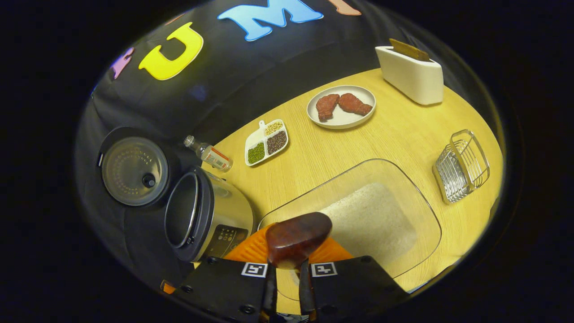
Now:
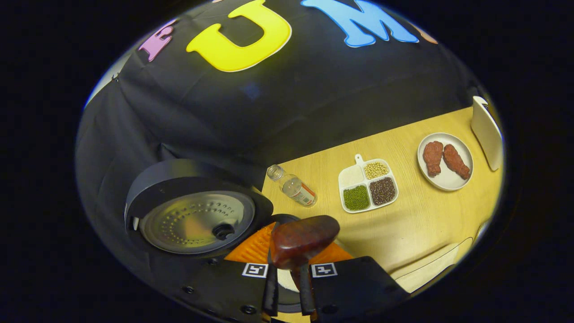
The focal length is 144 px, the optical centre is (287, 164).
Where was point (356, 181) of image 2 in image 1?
[257, 140]
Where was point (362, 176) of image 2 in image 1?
[262, 136]
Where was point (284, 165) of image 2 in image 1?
[215, 146]
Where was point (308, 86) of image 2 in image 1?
[216, 78]
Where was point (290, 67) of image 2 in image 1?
[202, 68]
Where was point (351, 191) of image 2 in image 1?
[253, 149]
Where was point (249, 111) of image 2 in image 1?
[180, 106]
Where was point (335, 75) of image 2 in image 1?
[235, 64]
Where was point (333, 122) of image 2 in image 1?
[242, 101]
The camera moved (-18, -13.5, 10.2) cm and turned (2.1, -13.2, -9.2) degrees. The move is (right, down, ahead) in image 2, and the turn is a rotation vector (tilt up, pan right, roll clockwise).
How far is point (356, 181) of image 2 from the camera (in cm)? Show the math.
In image 1: (257, 140)
Lens distortion: too large to triangulate
Estimated depth: about 38.7 cm
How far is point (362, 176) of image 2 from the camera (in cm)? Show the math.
In image 1: (262, 136)
Lens distortion: too large to triangulate
Estimated depth: about 38.4 cm
